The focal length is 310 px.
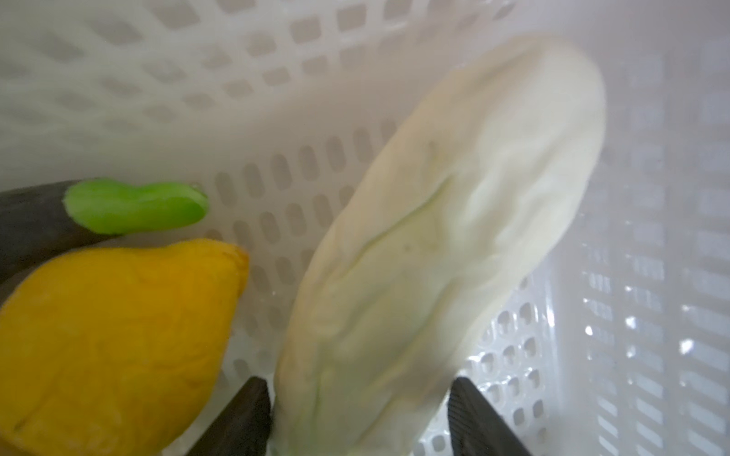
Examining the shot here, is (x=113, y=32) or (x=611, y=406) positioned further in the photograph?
(x=611, y=406)

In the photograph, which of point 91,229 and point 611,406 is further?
point 611,406

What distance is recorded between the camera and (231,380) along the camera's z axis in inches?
4.91

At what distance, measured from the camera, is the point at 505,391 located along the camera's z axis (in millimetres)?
142

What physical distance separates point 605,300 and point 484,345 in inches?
1.88

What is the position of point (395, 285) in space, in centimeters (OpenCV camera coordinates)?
(0.7, 1.2, 6.9)

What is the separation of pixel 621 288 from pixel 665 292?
0.013 metres

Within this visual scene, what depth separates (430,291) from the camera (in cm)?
6.9

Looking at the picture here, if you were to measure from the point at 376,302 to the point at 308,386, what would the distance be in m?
0.026

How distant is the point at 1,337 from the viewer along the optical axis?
6.1cm

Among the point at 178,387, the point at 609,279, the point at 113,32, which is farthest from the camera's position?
the point at 609,279

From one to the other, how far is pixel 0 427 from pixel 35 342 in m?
0.017

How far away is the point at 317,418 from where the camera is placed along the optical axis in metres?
0.075

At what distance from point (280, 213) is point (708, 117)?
0.369ft

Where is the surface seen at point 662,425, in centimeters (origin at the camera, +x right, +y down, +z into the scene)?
(9.7, 6.0, 10.2)

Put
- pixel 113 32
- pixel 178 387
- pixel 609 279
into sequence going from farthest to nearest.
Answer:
pixel 609 279
pixel 178 387
pixel 113 32

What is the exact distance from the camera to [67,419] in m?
0.064

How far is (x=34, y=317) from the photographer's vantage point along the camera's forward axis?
0.063 metres

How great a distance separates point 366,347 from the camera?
0.072 meters

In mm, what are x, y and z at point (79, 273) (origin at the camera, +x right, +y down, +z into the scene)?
(-65, 10, 68)

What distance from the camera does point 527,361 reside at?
0.139 meters

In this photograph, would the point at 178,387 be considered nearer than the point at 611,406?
Yes

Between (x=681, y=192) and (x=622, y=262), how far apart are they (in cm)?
2.8
